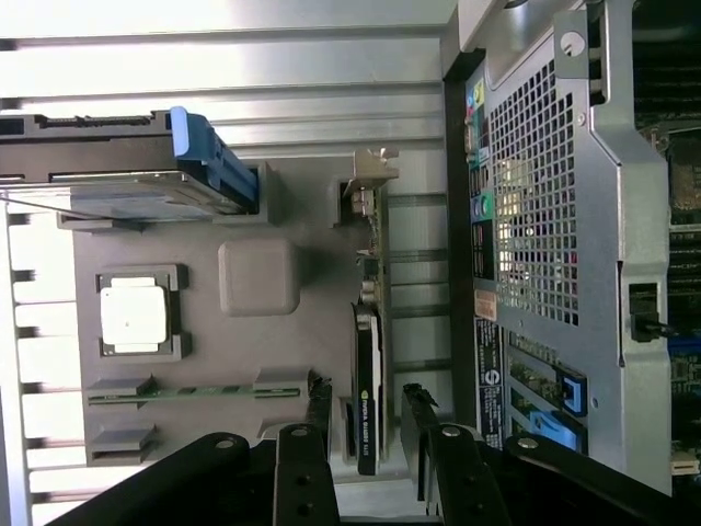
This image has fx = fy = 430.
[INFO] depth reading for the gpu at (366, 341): 22.7 cm.
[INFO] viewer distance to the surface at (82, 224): 25.7 cm.
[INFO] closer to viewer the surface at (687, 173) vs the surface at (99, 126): The surface at (99, 126).
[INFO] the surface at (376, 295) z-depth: 23.0 cm.
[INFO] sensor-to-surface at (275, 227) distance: 29.8 cm.
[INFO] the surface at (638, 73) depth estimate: 28.9 cm.
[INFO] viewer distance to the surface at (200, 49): 30.1 cm.
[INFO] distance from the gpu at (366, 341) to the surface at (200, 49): 23.5 cm.
